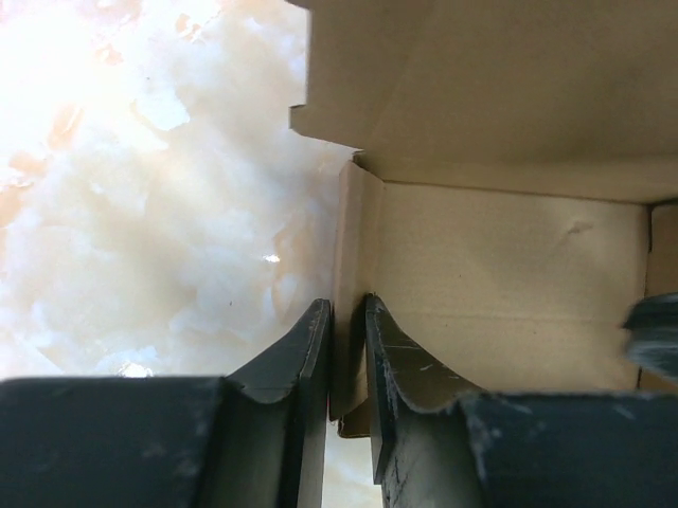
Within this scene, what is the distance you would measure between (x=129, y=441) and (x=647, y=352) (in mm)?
100

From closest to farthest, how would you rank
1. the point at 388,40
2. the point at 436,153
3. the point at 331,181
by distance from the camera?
1. the point at 388,40
2. the point at 436,153
3. the point at 331,181

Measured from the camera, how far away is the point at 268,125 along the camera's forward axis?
0.149 meters

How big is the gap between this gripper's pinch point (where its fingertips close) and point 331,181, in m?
0.046

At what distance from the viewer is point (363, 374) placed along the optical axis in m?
0.142

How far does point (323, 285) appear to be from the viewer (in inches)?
6.02

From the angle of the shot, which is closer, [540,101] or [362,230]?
[540,101]

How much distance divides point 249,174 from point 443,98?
77 millimetres

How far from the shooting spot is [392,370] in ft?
0.270

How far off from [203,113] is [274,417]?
0.423ft

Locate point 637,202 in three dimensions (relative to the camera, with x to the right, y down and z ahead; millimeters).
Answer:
(117, -21, 163)

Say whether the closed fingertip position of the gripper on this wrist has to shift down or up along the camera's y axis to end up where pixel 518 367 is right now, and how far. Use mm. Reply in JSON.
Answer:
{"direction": "down", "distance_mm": 26}

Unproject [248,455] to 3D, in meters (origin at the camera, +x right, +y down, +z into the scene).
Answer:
(-0.010, 0.022, 0.045)

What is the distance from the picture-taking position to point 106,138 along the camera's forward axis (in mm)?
143

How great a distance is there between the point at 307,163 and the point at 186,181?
4.3cm

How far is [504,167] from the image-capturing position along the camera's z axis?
0.137 metres

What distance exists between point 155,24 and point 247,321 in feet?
0.360

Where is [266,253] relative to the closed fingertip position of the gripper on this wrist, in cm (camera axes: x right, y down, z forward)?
(-2.9, -2.0, 0.1)

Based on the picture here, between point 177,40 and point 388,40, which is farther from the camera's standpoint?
point 177,40

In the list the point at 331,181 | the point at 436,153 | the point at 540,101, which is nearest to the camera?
the point at 540,101

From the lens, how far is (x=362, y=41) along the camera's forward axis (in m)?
0.077

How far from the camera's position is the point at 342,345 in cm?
13.4

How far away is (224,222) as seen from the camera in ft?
0.487

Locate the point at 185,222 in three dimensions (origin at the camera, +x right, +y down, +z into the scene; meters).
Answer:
(-0.056, -0.011, 0.147)

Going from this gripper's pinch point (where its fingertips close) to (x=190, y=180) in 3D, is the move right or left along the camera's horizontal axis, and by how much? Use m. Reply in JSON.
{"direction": "left", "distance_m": 0.056}

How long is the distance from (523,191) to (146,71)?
144 millimetres

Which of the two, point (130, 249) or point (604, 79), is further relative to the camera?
point (130, 249)
